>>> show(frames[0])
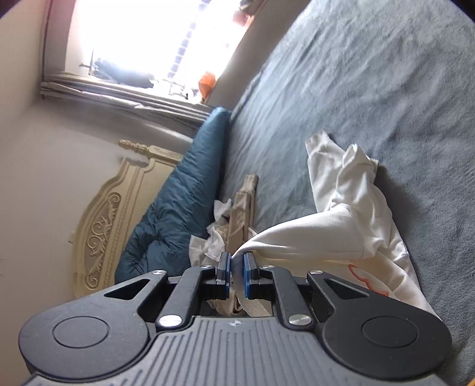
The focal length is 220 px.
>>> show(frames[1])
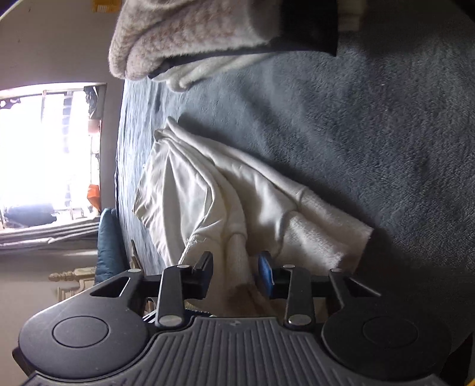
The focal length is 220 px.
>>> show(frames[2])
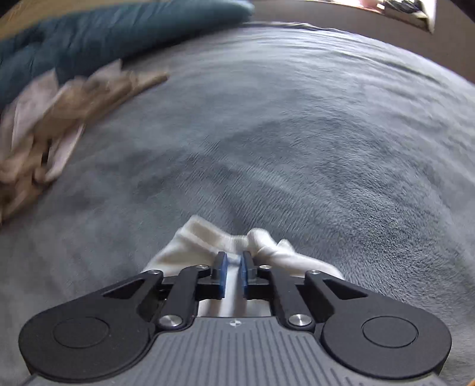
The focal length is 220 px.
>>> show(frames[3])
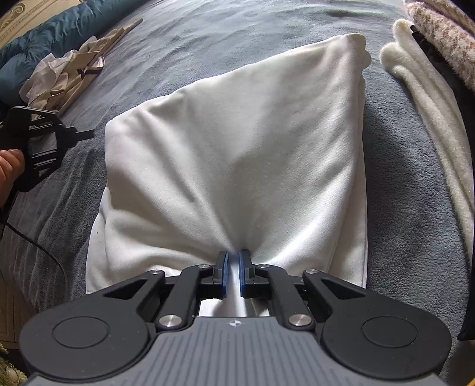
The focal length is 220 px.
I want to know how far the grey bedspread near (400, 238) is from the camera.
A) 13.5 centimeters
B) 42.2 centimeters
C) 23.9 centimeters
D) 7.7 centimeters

A) 13.5 centimeters

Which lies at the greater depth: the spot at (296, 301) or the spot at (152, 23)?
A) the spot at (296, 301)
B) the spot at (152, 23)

B) the spot at (152, 23)

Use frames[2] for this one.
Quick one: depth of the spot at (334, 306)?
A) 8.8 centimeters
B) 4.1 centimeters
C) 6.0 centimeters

C) 6.0 centimeters

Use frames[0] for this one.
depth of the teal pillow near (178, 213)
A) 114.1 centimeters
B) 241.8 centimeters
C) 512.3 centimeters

A) 114.1 centimeters

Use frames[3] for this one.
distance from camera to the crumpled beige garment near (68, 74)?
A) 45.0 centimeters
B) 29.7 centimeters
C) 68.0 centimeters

A) 45.0 centimeters

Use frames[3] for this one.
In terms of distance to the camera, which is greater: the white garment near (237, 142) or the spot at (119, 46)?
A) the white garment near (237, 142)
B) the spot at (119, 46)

B) the spot at (119, 46)

